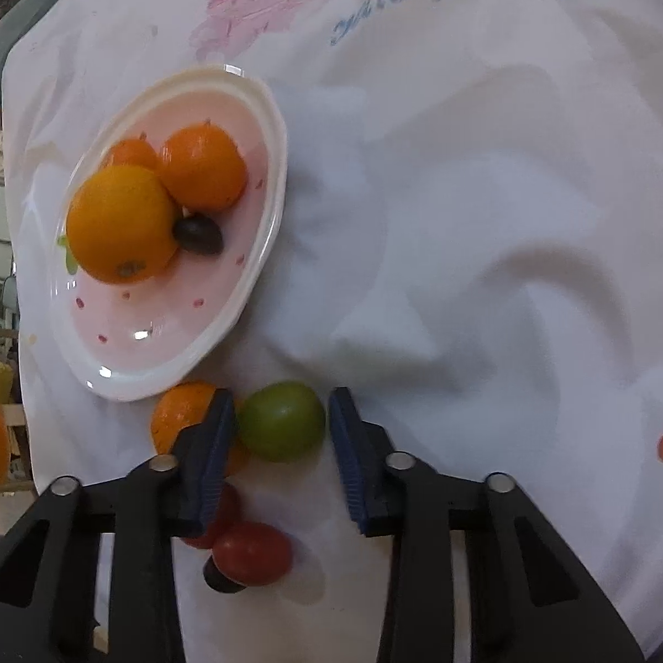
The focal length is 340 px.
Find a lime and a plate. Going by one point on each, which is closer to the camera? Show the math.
Lime: at (282, 422), depth ≈ 11.2 cm
Plate: at (128, 342), depth ≈ 18.4 cm
Depths: 11.2 < 18.4
Answer: lime
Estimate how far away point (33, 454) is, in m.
0.218
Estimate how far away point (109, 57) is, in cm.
25.3
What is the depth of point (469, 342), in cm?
9.2
